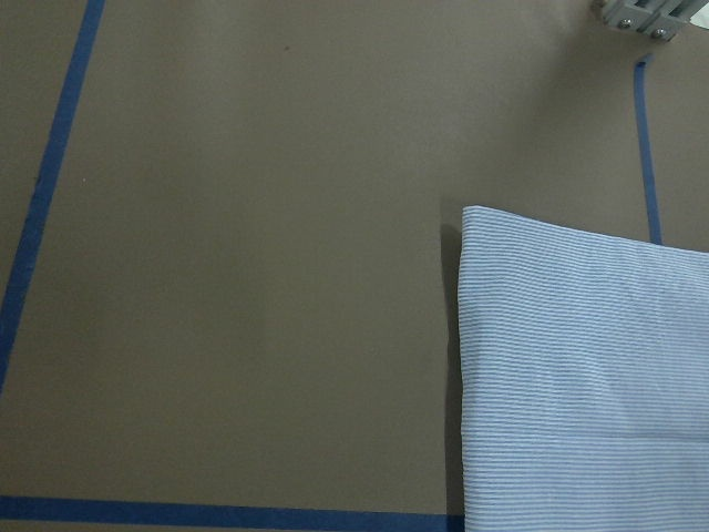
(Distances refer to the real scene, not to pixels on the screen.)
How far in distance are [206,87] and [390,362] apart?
0.203m

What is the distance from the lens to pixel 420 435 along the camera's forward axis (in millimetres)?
289

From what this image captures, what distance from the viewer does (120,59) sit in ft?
1.023

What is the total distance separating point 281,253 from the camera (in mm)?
300

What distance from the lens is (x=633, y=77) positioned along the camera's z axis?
16.16 inches

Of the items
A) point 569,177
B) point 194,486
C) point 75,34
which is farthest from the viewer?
point 569,177

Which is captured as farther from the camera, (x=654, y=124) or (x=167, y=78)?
(x=654, y=124)

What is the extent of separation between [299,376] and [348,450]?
0.156 ft

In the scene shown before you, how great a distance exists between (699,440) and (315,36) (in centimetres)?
36.5

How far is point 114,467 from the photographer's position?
25.0cm

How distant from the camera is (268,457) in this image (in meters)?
0.267

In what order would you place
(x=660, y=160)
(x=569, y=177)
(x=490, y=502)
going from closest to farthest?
(x=490, y=502) < (x=569, y=177) < (x=660, y=160)

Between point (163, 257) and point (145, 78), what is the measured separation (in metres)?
0.115

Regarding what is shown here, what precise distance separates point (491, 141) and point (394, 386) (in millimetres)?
184

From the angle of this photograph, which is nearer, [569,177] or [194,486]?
[194,486]

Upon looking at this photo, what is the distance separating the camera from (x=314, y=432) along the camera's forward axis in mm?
276

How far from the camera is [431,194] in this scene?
1.103 ft

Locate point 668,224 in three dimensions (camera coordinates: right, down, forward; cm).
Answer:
(22.8, -3.2, 37.4)

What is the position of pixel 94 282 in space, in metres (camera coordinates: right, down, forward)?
(-0.137, 0.007, 0.272)

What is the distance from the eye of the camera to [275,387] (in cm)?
27.8

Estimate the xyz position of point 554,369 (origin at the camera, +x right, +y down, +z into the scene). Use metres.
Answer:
(0.124, 0.062, 0.319)

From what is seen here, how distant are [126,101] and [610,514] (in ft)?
1.222

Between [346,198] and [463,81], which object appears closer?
[346,198]
